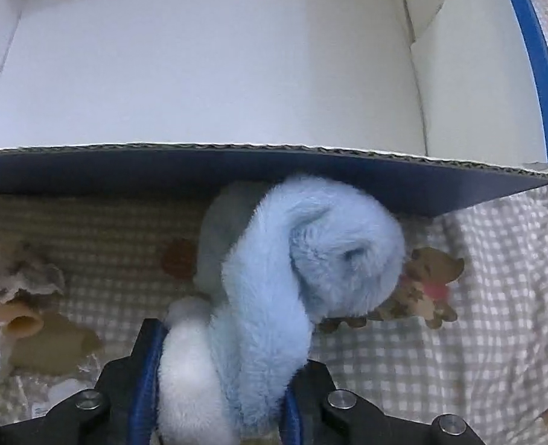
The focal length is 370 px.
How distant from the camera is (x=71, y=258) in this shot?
188 mm

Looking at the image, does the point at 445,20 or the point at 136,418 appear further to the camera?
the point at 445,20

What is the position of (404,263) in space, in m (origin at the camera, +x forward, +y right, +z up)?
(0.177, 0.066, -0.020)

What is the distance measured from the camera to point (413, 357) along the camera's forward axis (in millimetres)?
143

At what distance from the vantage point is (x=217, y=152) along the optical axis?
0.089 metres

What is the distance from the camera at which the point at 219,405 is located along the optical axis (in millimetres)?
84

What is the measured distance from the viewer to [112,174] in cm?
12.2

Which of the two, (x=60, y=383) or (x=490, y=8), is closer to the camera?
(x=490, y=8)

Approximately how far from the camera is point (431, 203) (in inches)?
5.67

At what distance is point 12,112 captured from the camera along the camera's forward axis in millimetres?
224

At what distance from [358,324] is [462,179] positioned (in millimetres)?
87

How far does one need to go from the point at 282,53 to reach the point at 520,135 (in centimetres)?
15.5

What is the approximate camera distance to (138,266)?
188mm

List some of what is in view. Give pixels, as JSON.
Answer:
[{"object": "big cardboard box", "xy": [208, 175]}]

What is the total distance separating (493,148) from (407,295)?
78mm

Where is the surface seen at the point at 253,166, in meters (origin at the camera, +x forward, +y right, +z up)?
(0.102, -0.005, 0.016)

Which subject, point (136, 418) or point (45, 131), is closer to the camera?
point (136, 418)

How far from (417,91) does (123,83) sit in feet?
0.611
